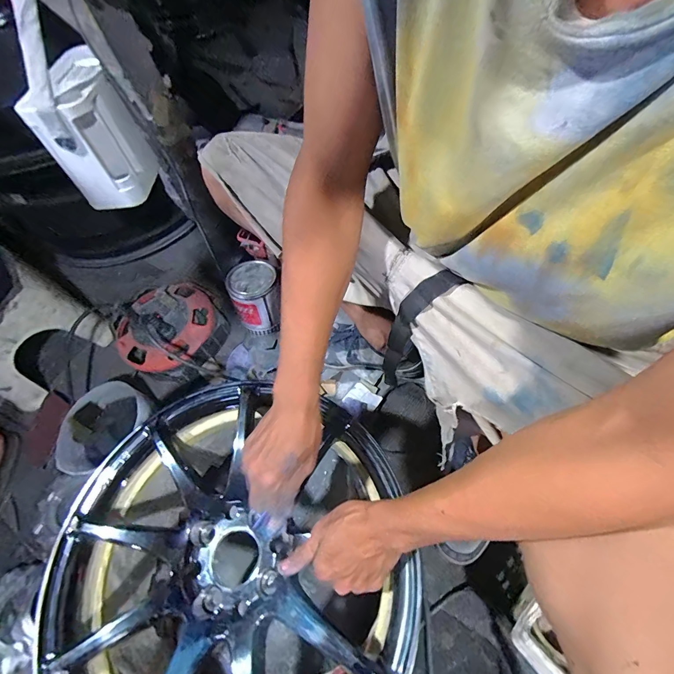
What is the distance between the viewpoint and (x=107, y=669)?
40.3 centimetres

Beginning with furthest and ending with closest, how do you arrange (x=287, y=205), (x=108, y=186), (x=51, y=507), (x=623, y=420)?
(x=51, y=507), (x=108, y=186), (x=287, y=205), (x=623, y=420)

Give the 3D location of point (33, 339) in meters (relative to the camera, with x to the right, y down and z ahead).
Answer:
(-0.608, 0.006, 0.709)

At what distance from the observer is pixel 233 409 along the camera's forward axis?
531 mm

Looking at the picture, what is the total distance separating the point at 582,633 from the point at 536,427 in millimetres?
123

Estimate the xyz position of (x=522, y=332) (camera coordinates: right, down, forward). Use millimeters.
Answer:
(169, -4, 323)

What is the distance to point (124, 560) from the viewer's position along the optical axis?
0.48 m

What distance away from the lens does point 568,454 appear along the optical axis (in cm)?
22.8

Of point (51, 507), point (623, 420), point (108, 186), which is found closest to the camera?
point (623, 420)

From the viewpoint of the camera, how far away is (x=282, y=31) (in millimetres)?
1050

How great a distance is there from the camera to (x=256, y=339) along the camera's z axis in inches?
30.26

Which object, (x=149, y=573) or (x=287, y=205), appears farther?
(x=149, y=573)

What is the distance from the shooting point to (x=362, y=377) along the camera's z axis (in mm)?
722

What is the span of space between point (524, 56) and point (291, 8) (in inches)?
48.21

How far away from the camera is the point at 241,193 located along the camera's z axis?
18.36 inches

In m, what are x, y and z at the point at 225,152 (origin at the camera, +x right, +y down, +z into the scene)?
(-0.147, -0.245, 0.469)

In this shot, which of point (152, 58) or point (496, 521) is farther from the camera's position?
point (152, 58)

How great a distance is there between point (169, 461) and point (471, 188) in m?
0.50

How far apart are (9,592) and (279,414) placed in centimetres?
59.4

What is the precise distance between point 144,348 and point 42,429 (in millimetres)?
280

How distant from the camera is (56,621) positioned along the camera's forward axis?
1.329ft

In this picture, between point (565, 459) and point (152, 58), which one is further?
point (152, 58)

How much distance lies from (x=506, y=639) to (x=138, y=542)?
516mm
